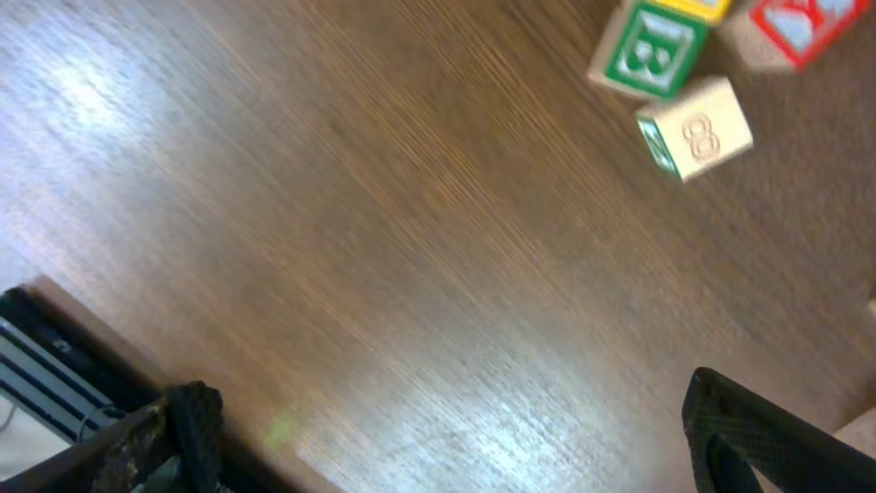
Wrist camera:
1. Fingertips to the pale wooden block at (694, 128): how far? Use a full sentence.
From the fingertips, the distance to the pale wooden block at (694, 128) comes to 158 mm.
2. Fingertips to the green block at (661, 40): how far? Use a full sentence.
From the fingertips, the distance to the green block at (661, 40) comes to 162 mm.
